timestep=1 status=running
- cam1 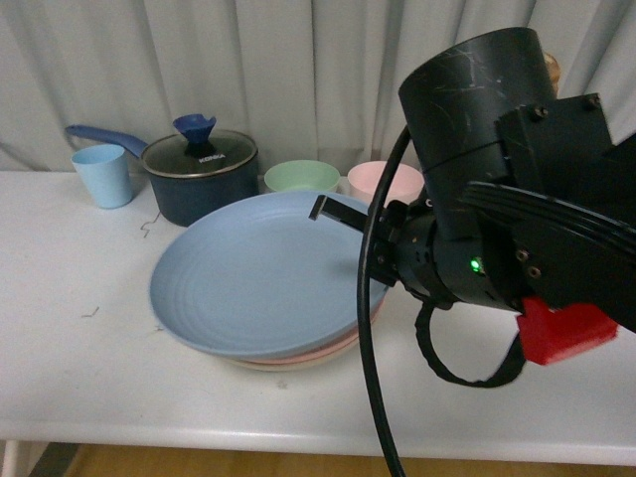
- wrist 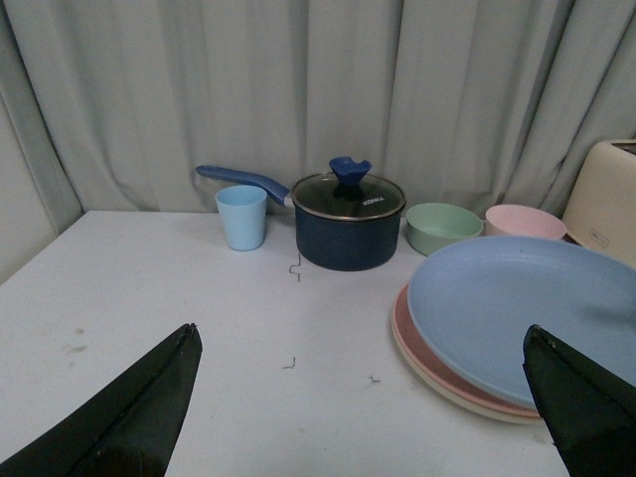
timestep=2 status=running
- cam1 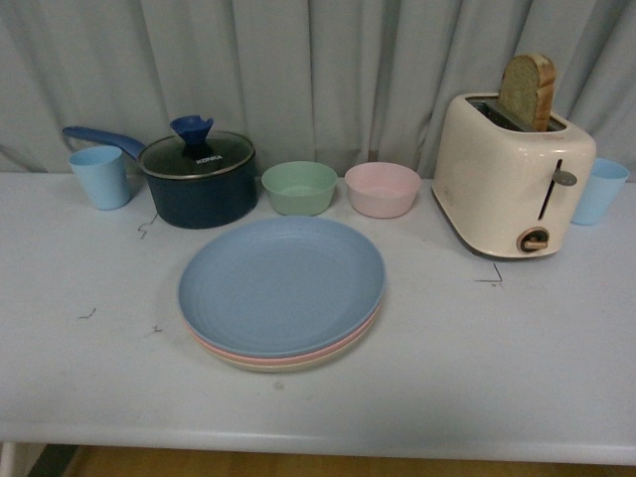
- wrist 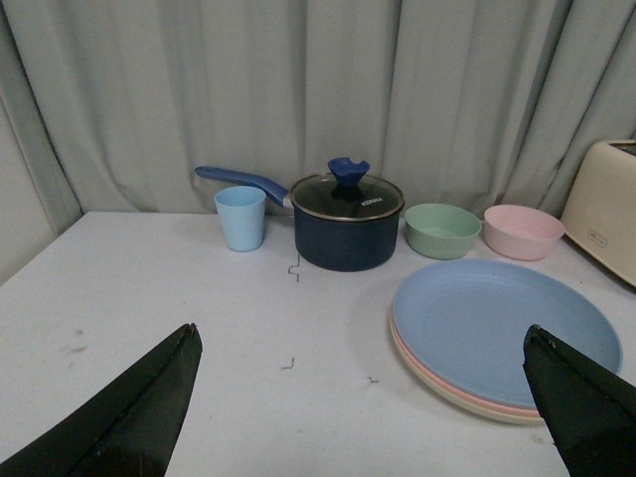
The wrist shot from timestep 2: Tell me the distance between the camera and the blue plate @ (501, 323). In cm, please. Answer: Looks like 47.0 cm.
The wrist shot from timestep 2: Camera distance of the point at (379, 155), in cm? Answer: Somewhere near 64.4 cm.
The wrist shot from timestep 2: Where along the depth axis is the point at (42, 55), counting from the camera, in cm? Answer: I'd estimate 54.7 cm.
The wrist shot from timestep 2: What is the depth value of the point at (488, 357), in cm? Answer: It's roughly 42.5 cm from the lens.
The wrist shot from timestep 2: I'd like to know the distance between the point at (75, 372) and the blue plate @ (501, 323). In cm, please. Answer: The distance is about 47.9 cm.
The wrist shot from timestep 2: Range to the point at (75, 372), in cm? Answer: Roughly 41.2 cm.
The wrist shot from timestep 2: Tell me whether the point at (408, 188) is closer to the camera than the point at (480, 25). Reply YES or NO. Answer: NO.
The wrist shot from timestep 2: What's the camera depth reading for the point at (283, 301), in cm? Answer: Approximately 51.6 cm.
